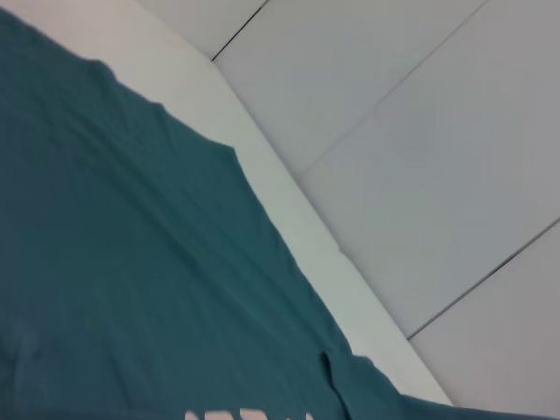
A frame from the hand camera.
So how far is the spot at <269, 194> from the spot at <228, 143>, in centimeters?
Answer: 10.7 cm
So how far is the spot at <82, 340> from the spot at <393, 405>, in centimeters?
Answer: 41.2 cm
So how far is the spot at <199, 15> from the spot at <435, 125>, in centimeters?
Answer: 56.0 cm
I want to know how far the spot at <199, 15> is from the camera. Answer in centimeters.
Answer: 122.5 cm
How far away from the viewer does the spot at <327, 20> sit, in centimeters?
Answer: 119.5 cm
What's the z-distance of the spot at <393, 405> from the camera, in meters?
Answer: 0.633 m
